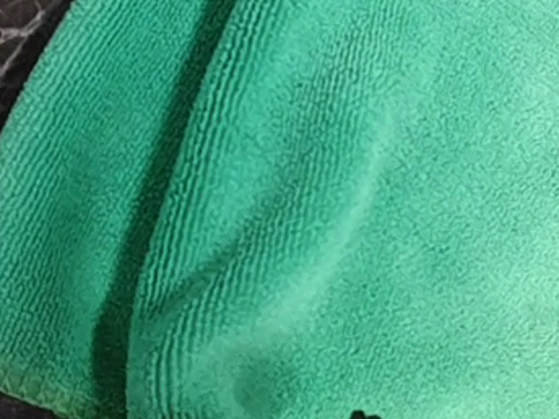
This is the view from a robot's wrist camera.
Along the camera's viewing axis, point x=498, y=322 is 12.9 cm out.
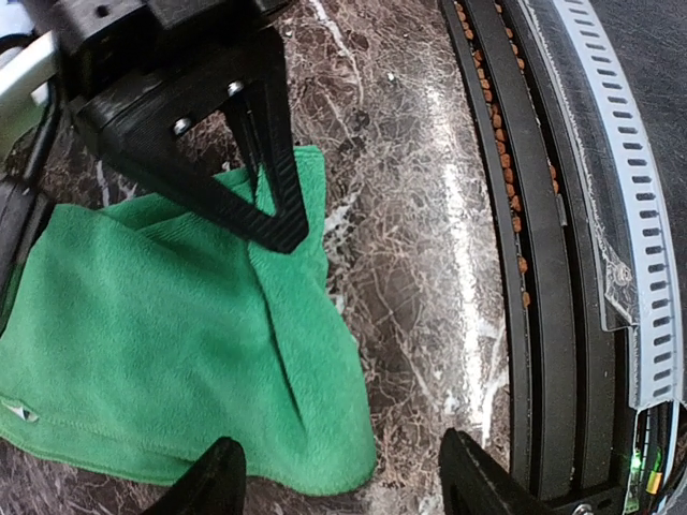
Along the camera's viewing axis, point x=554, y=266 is 17.0 cm out.
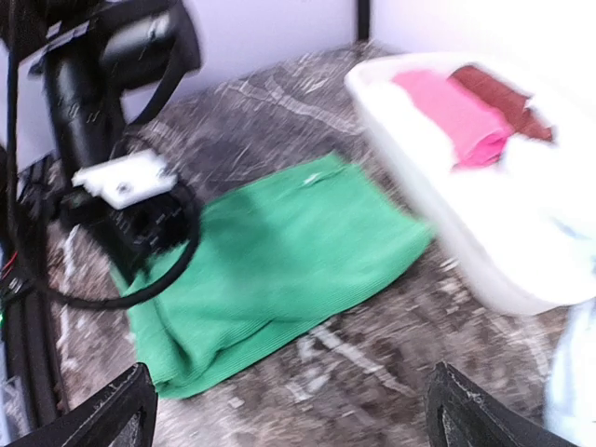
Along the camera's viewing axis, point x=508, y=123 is 30.1 cm out.
